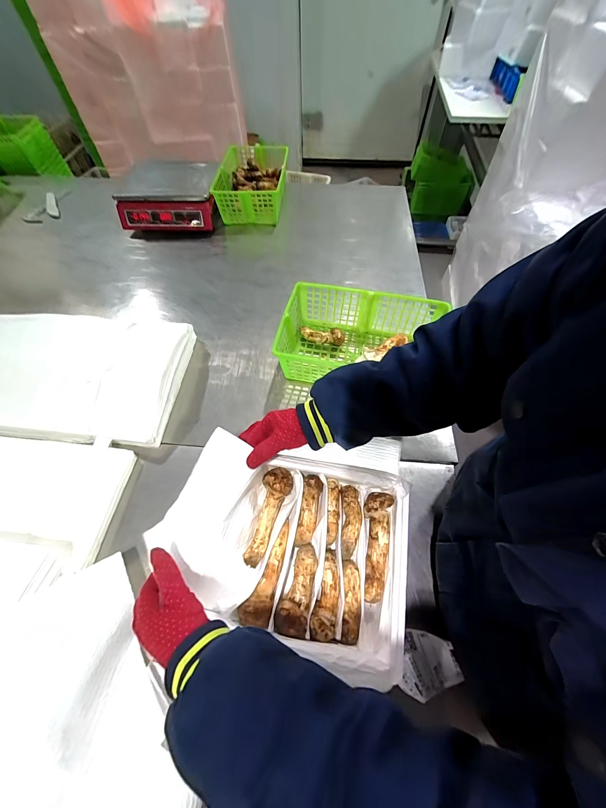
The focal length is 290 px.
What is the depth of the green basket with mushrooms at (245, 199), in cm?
102.4
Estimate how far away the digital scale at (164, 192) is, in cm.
96.0
